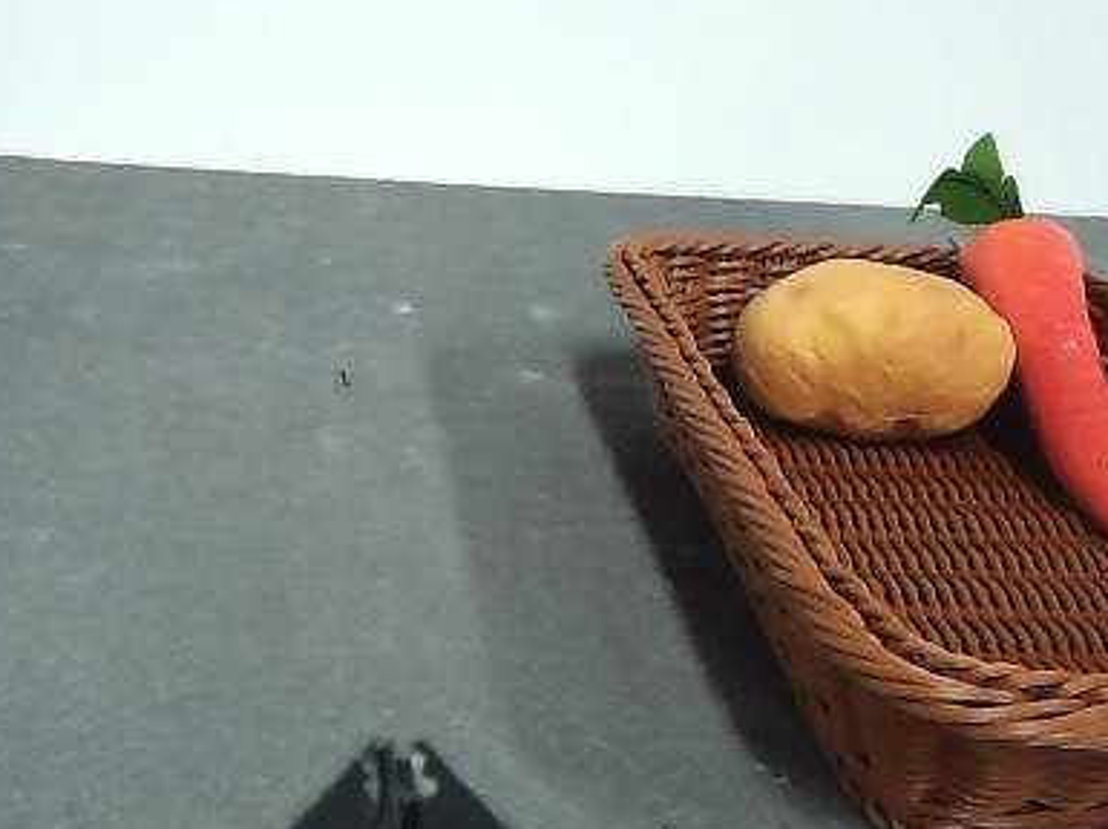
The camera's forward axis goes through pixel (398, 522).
x, y, z in cm of the carrot relative to the camera (x right, y down, z forward)?
22.3, -9.4, 47.1
Please provide the camera-relative position of the rounded yellow-orange potato as an (x, y, z) triple in cm, using the convention x right, y down, z forward.
15.5, -5.9, 44.2
